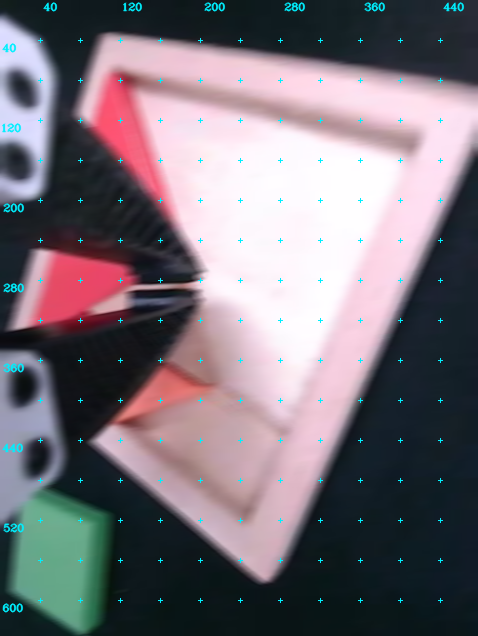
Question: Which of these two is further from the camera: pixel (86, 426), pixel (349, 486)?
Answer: pixel (349, 486)

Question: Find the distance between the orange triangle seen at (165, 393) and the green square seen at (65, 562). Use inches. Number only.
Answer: 2.8

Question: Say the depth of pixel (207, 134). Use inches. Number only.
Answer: 5.4

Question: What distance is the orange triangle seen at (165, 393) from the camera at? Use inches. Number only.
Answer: 5.2

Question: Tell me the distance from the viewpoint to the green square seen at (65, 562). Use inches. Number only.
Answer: 5.9

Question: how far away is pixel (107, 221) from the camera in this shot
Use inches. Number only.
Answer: 3.7

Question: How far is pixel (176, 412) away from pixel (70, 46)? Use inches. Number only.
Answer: 5.5

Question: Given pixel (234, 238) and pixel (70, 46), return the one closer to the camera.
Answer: pixel (234, 238)

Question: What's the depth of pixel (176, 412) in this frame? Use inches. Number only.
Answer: 5.4

